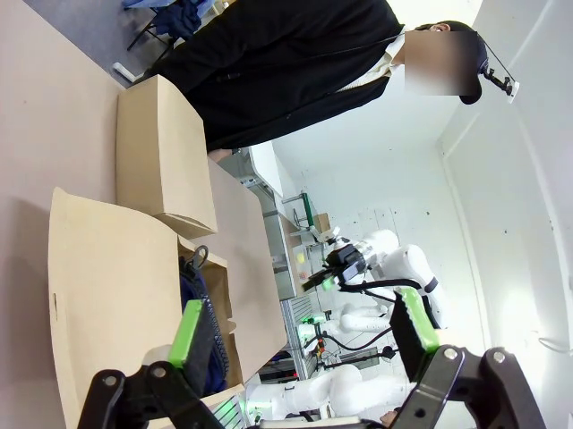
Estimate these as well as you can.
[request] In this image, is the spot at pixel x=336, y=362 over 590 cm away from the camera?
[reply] Nope
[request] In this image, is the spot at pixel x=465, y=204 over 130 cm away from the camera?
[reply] Yep
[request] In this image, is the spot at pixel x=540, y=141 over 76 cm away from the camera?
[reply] Yep
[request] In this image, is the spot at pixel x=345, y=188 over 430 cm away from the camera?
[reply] Nope
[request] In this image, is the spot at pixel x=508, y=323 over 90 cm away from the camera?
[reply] Yep
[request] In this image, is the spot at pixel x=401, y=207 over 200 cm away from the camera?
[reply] Yep
